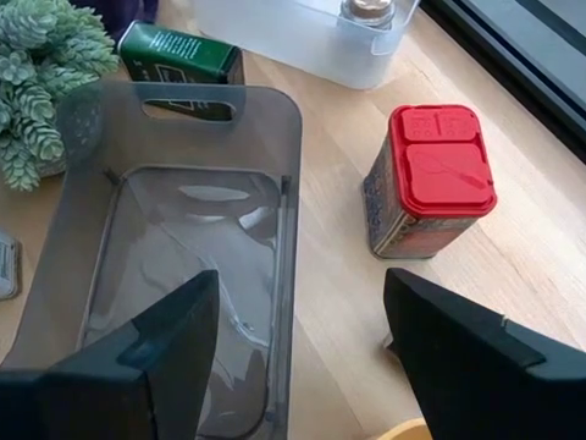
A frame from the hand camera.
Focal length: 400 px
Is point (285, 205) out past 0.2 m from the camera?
yes
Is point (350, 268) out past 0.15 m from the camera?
yes
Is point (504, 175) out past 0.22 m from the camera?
yes
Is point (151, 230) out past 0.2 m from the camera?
yes
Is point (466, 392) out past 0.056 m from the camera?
yes
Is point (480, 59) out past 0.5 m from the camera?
no
